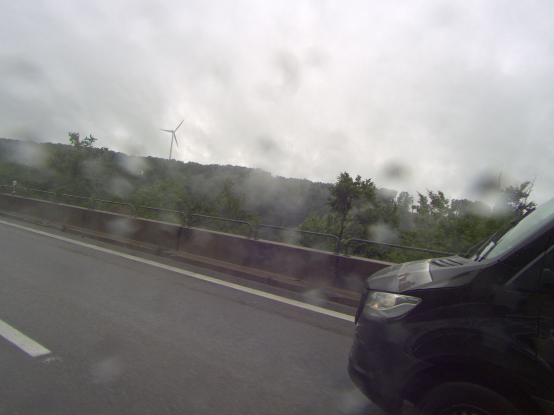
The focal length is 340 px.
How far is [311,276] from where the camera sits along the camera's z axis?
7737 millimetres

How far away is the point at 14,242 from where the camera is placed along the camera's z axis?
873cm

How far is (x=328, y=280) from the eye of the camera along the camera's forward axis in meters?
7.41

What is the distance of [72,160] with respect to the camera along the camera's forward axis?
1230 inches

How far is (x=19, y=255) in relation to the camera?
24.0 feet

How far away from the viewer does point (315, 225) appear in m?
19.5

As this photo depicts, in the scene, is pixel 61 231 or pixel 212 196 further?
pixel 212 196

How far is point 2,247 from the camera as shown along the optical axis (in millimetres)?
7957

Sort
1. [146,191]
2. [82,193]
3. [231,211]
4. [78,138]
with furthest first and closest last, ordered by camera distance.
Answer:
[82,193], [78,138], [146,191], [231,211]

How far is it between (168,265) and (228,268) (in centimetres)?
145

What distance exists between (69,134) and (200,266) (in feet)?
102

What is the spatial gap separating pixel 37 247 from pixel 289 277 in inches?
249

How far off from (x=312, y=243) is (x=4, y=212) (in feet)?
49.6

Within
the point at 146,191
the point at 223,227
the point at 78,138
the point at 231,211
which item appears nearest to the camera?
the point at 223,227

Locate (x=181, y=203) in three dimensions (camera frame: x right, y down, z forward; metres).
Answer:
(-8.55, -0.34, 30.64)

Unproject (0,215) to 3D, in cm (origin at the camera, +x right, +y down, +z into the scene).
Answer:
(-1175, 35, 1469)

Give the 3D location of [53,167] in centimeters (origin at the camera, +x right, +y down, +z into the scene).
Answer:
(-2173, -377, 3367)

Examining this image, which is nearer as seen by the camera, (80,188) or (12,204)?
(12,204)

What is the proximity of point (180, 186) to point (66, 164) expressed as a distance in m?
13.0

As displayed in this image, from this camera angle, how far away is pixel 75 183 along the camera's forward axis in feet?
112

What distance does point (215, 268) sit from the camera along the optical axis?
8467 mm

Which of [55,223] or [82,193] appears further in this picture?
[82,193]

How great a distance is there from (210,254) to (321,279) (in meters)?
3.42
